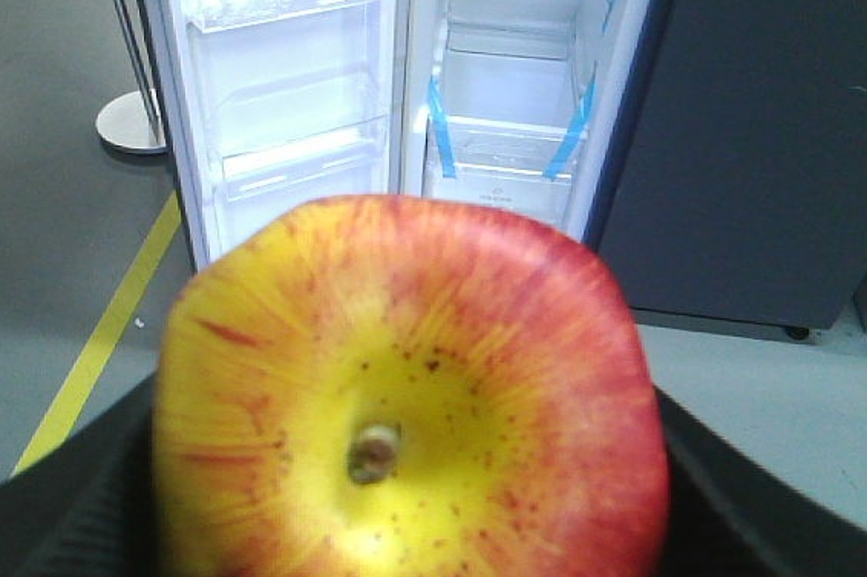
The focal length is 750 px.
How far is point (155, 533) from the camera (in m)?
0.095
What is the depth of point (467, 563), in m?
0.084
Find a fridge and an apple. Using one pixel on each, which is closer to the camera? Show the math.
Fridge: at (425, 42), depth ≈ 132.0 cm
Apple: at (408, 420), depth ≈ 9.3 cm
Compare the depths: 9.3 < 132.0
Answer: apple
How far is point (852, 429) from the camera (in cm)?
134.6
